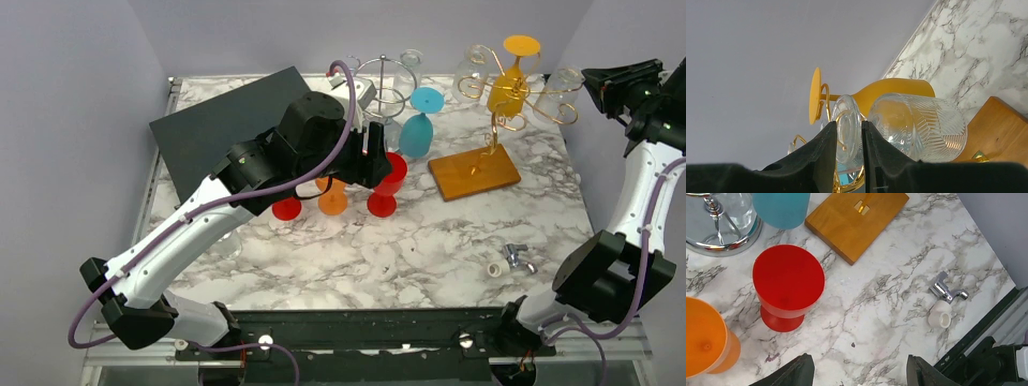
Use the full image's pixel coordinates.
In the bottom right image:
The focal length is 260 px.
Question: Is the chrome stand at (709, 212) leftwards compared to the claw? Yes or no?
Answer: yes

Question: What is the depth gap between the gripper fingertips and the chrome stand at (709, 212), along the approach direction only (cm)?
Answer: 33.4

